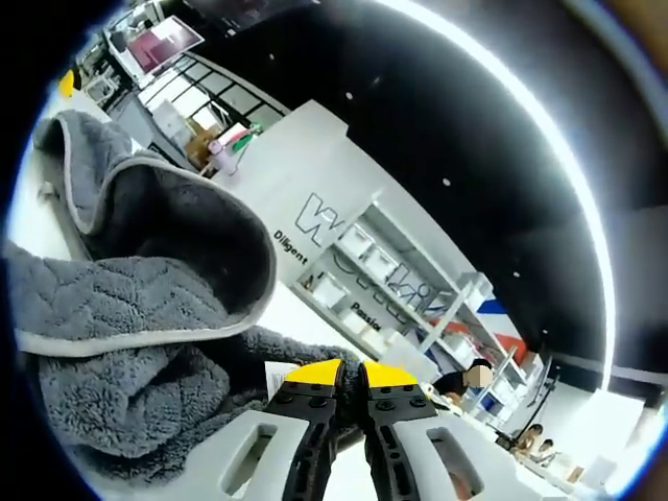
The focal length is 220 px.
> For this image, determine the depth of the spot at (424, 212). Use metres.
2.95m
> Tell me the distance from the camera to the spot at (497, 414). Use metres.
2.61m
> Find the real distance, not the image one, between the spot at (316, 127) and the spot at (269, 100). Use metres.
1.54m
